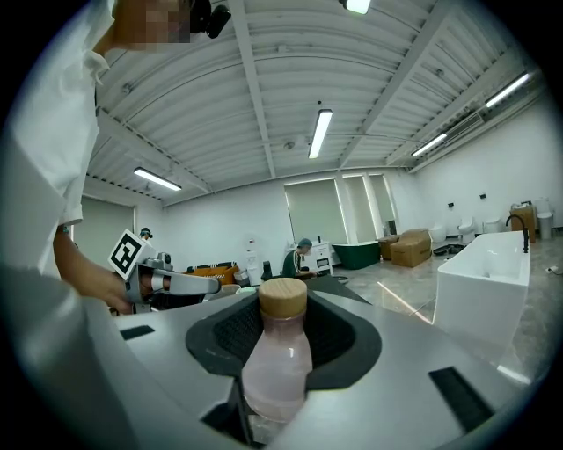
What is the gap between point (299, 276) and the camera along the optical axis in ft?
7.028

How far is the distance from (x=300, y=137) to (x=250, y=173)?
1884 mm

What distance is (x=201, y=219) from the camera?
3705 millimetres

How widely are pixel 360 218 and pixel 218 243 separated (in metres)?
4.341

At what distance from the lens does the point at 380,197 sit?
3818mm

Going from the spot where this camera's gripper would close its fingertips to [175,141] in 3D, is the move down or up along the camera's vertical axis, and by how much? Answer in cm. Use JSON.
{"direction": "up", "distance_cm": 146.5}

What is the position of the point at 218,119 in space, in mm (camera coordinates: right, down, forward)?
(-987, -1580, 1591)

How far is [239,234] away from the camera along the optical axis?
12.074 ft

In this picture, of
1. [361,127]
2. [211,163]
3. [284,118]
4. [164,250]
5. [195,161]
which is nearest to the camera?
[284,118]

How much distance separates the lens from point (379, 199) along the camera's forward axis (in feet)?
12.508

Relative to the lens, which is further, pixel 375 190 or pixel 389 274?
pixel 375 190

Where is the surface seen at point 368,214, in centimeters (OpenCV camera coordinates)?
(267.6, -28.6, 379.1)

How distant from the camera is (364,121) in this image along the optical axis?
197.5 cm

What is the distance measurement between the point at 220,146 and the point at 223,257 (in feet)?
9.563

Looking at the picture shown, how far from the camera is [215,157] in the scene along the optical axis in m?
2.483

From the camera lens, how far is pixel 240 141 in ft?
7.198

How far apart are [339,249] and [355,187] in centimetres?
211.0

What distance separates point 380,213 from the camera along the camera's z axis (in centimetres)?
378.2

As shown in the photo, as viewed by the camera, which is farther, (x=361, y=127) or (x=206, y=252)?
(x=206, y=252)

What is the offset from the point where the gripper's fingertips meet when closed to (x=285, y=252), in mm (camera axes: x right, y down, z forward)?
(58, 752, 3537)

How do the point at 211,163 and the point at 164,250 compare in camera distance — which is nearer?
the point at 211,163

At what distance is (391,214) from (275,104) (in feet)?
15.148

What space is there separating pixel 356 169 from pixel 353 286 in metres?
3.562

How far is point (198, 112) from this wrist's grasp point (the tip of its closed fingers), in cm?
236.5

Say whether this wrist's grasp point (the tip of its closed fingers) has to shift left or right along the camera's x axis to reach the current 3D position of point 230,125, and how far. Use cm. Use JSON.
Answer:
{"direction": "left", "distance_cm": 84.2}

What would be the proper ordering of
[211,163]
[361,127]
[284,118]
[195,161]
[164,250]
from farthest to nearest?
[164,250], [211,163], [195,161], [361,127], [284,118]

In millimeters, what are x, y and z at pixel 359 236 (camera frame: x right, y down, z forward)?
(2307, 397, 3720)
